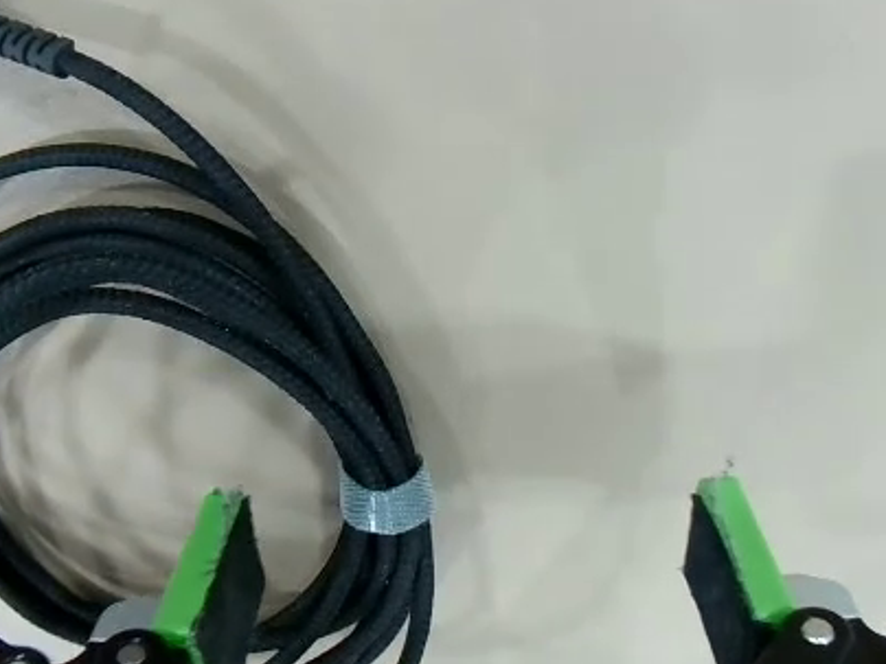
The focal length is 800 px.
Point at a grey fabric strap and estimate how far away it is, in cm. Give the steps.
Pixel: (384, 513)
Edge pixels: (340, 503), (432, 498)
Span in the image = √((432 - 340)² + (503 - 498)²) = 92 px
Physical span ≈ 1.8 cm
Distance from the camera = focal length × physical span / span in the image = 800 × 1.8 / 92 = 15.7 cm
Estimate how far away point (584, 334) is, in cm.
15.4
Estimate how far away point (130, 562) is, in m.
0.169
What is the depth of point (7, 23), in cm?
12.0
